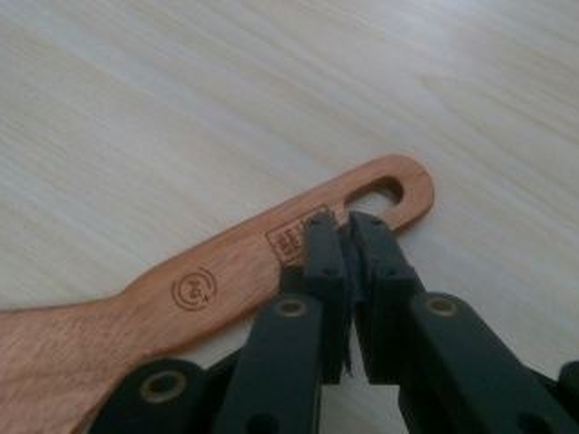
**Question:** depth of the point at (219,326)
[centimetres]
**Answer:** 9.2 centimetres.

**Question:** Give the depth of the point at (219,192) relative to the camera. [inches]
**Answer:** 5.1 inches.

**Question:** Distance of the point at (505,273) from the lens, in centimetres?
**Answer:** 12.3 centimetres.

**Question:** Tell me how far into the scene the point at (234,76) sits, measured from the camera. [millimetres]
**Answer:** 146 millimetres.

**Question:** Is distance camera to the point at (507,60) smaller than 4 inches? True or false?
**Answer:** False.

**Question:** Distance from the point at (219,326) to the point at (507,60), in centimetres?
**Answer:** 15.0 centimetres.

